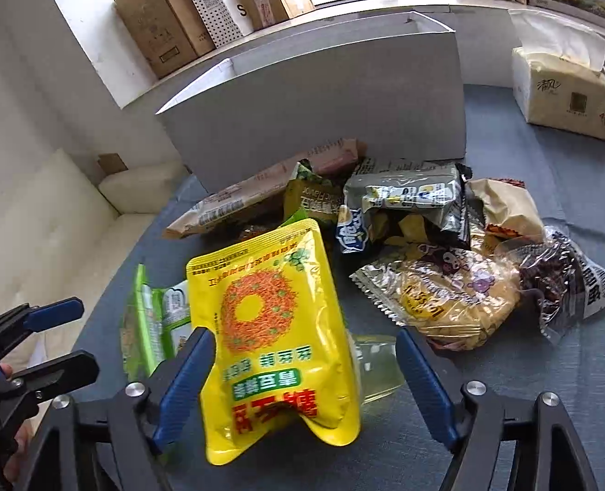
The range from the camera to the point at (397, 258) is 16.6 centimeters.
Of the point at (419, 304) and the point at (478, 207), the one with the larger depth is the point at (478, 207).
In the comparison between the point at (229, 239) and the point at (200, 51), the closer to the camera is the point at (229, 239).
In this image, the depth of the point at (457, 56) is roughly 15.5 centimeters.
